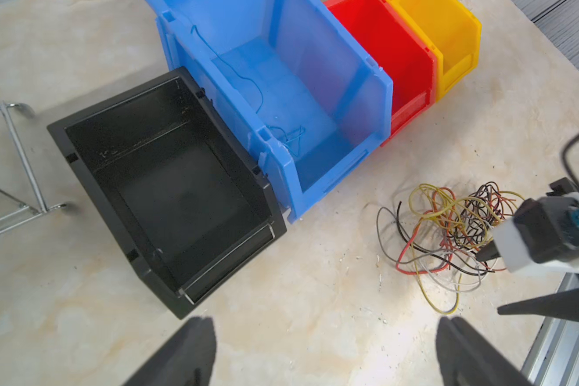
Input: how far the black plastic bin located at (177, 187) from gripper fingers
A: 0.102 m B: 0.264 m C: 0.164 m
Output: B
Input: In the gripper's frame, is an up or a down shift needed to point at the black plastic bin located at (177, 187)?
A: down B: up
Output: A
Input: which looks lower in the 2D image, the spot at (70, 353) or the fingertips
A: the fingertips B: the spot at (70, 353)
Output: B
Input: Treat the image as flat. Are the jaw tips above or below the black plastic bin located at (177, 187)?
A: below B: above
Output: A
